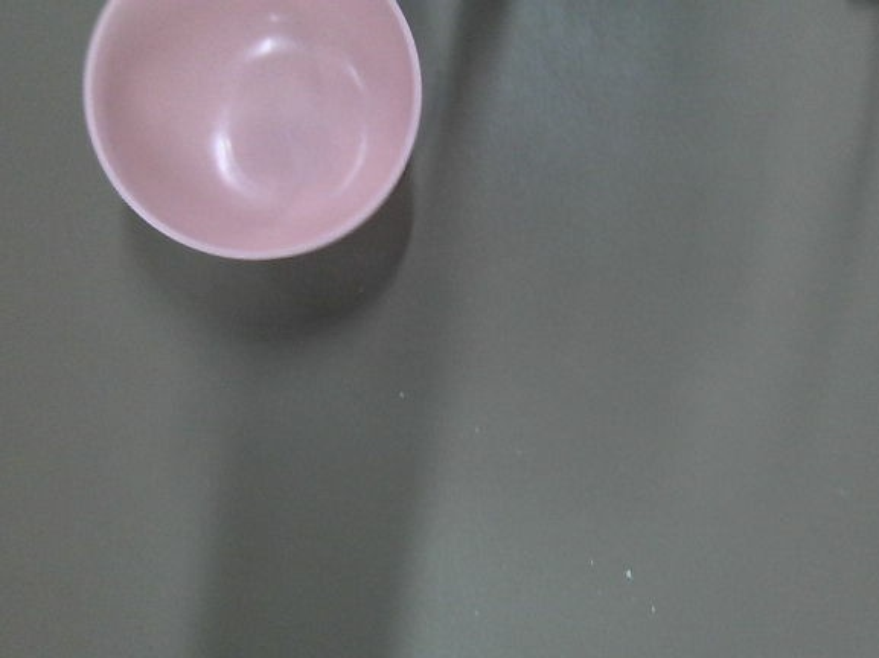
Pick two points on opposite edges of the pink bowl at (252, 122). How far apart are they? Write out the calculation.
Actual size ≈ 13.3 cm
Edges: (89, 129), (416, 129)
Size in the image = 416 - 89 = 327 px
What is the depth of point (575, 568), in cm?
33.5
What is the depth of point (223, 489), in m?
0.334
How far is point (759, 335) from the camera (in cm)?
33.9
